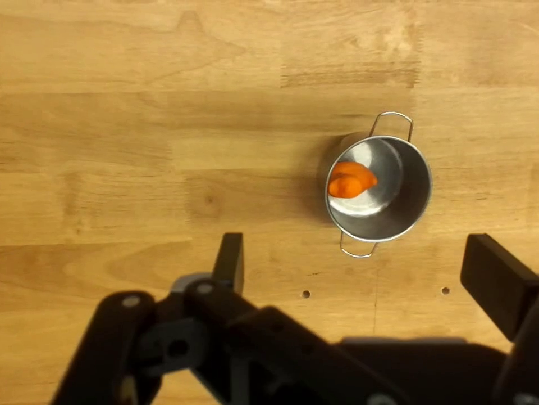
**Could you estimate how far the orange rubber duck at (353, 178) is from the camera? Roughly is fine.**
~39 cm

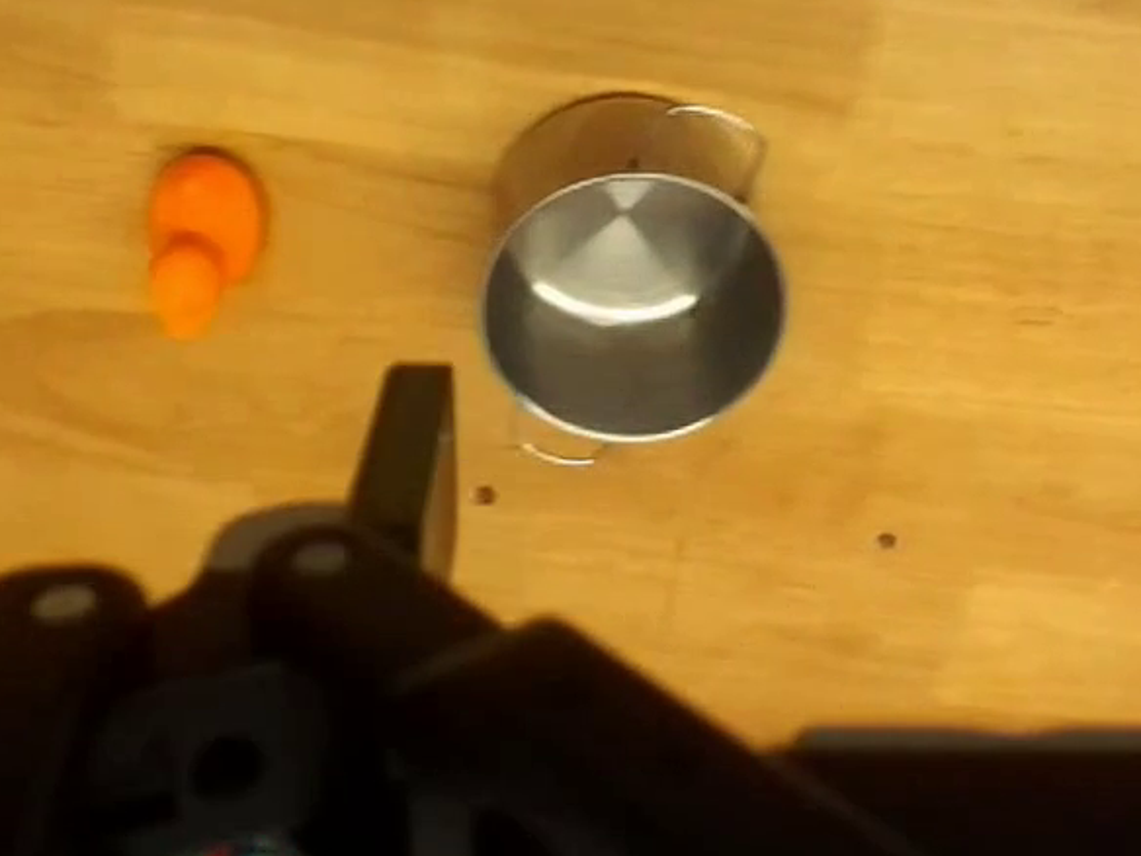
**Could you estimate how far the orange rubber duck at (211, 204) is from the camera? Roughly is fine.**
~46 cm

